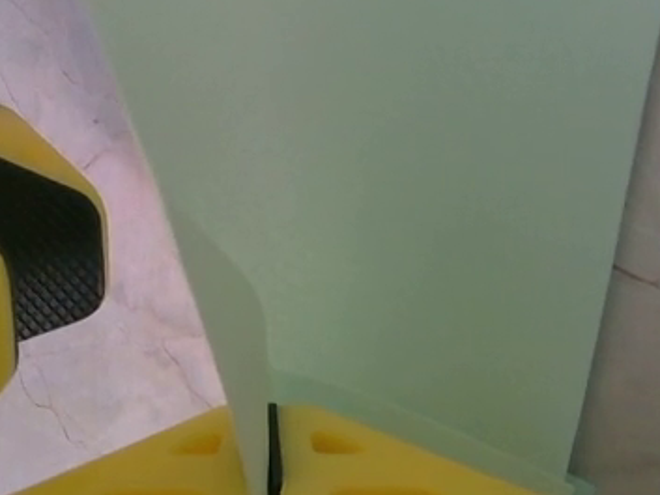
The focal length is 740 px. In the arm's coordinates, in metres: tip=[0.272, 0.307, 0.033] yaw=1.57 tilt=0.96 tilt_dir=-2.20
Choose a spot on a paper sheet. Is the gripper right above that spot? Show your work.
Paper sheet: at (414, 53)
Where the gripper would land: (385, 406)
Gap right in the image ≈ 0.007 m
Gap up in the image ≈ 0.051 m
Image right, in the arm's axes = (cos(yaw), sin(yaw)) = (cos(1.57), sin(1.57)) = (0.001, 1.000)
Image up, in the arm's axes = (-sin(yaw), cos(yaw)) = (-1.000, 0.001)
Move = gap right × image right + gap up × image up = 0.007 × (0.001, 1.000) + 0.051 × (-1.000, 0.001) = (-0.051, 0.007) m
Goal = tip + move = (0.272, 0.307) + (-0.051, 0.007) = (0.221, 0.314) m
Length of the move = √((-0.051)² + 0.007²) = 0.051 m
Lined up (within 0.02 m)? 0.051 ≥ 0.02, so no
